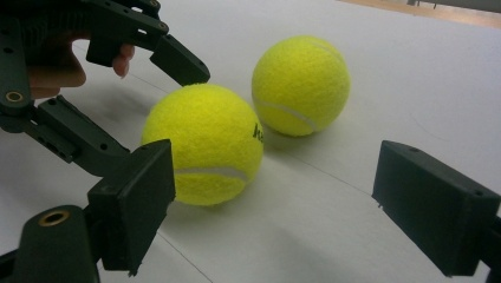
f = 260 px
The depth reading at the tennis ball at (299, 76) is 149mm.
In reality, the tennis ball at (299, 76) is 60mm wide.
